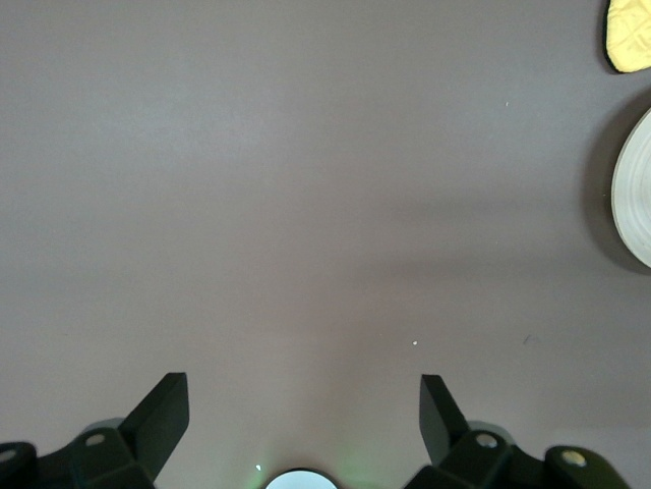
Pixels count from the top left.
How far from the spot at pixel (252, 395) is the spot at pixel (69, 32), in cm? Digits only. 61.2
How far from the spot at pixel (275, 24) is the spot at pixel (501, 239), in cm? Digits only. 46.2
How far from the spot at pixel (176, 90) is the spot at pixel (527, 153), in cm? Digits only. 52.4
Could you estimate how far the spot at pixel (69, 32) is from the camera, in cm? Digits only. 54.3
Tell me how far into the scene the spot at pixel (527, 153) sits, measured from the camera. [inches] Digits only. 23.2
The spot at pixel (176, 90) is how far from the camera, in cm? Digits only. 56.1
